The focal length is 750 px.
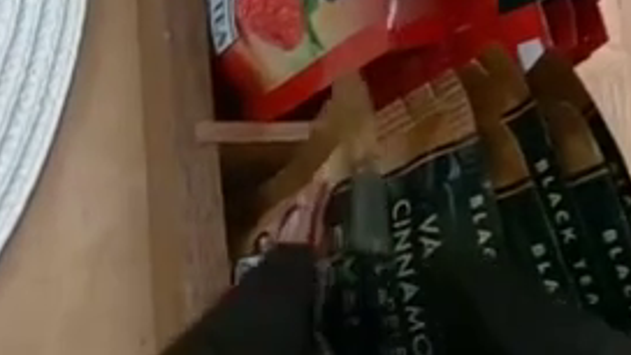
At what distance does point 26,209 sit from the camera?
0.17 metres

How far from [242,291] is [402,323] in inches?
1.12

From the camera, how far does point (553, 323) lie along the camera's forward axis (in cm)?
7.7

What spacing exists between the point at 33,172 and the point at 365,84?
0.283ft

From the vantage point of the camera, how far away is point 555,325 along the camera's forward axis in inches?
2.99

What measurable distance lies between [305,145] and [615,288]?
0.05m

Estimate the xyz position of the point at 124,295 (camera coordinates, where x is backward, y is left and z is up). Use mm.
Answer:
(-167, 42, -26)

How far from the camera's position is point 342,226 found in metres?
0.11

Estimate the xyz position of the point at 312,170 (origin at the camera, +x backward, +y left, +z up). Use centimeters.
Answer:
(-12.4, 0.1, 0.1)

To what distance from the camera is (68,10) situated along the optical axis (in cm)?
18.5

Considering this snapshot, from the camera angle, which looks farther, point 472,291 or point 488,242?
point 488,242

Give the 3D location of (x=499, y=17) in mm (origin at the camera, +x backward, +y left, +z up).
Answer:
(-121, -30, 26)

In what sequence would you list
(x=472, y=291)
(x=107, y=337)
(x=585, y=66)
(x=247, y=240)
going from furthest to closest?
(x=585, y=66) > (x=107, y=337) > (x=247, y=240) > (x=472, y=291)

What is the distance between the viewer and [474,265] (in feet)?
0.31

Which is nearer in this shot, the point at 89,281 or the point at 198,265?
the point at 198,265

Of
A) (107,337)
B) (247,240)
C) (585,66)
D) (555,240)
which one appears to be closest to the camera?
(555,240)

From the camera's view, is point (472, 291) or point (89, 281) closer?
point (472, 291)

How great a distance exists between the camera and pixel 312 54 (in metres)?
0.12

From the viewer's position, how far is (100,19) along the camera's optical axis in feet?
0.62

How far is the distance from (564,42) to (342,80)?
37 mm

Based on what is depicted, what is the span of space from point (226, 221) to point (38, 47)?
79 millimetres

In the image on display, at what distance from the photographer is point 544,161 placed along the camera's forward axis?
11.4cm

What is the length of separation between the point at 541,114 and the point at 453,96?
14 mm
